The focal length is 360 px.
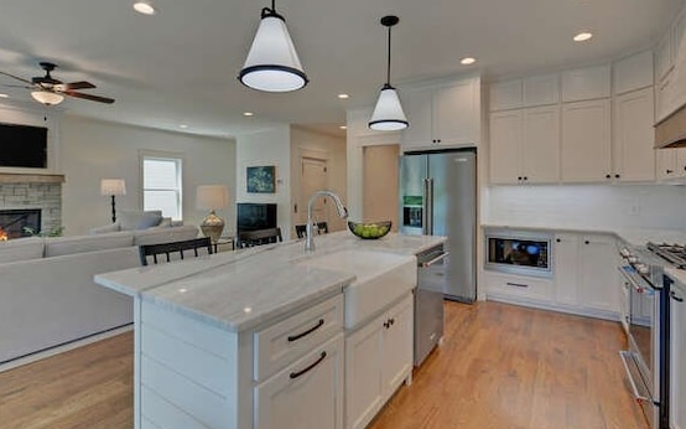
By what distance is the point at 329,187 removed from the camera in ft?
26.4

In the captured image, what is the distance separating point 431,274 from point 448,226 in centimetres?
167

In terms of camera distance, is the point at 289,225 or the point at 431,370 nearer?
the point at 431,370

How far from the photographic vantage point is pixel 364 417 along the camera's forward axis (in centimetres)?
182

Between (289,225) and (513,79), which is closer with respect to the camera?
(513,79)

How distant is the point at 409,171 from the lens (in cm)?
449

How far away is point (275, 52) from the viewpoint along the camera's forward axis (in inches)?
65.6

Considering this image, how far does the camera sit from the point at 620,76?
3.62 meters

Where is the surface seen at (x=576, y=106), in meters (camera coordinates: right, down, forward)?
(2.45, -1.13, 3.86)

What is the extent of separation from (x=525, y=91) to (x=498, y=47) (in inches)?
38.5

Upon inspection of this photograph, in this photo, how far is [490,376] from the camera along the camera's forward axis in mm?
2555

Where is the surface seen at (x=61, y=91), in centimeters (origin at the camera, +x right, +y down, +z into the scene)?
(-302, -132, 393)

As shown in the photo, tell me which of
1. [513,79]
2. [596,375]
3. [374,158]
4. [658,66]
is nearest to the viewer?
[596,375]

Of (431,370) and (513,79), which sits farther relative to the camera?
(513,79)

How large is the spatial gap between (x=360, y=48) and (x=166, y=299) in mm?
2943

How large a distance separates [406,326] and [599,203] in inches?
121

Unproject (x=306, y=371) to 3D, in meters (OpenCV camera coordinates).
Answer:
(-0.14, 0.60, 1.37)

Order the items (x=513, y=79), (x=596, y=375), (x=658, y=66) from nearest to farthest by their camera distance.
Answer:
(x=596, y=375) → (x=658, y=66) → (x=513, y=79)

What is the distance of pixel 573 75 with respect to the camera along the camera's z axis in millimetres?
3884

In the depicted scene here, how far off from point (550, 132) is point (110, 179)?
24.0ft

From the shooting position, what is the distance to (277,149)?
7172mm

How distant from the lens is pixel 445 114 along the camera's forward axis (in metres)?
4.30

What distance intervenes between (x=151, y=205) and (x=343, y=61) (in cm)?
578
